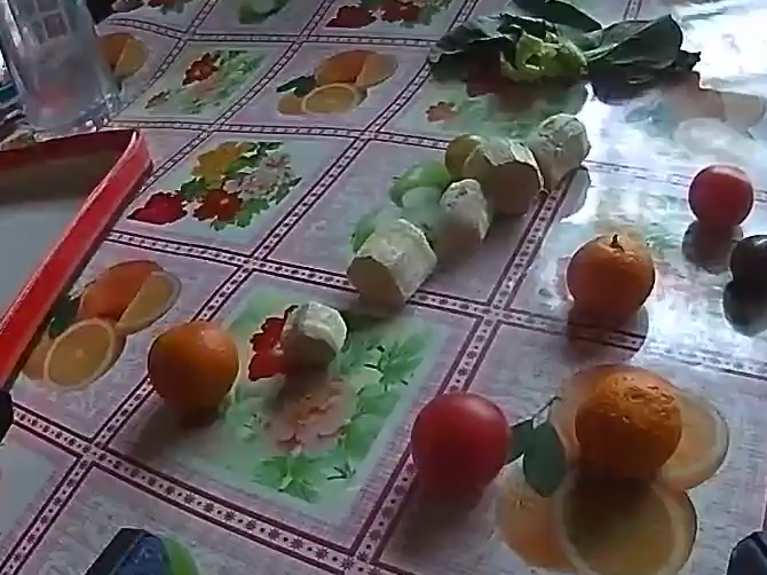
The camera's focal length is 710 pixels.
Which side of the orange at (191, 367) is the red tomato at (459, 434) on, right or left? right
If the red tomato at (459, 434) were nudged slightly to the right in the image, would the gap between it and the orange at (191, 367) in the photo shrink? no
